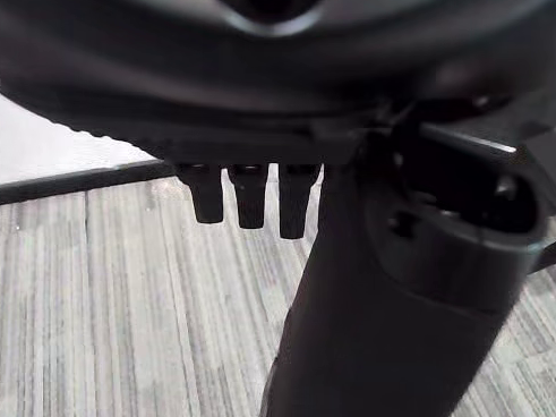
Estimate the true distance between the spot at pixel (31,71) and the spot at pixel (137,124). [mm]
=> 17 mm.
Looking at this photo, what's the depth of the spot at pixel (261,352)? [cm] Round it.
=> 58 cm.
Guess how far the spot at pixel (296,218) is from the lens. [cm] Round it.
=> 14 cm.
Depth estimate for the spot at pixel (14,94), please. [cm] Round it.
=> 6 cm.
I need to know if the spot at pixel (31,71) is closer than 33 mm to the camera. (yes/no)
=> No.
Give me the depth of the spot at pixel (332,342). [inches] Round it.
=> 3 in.
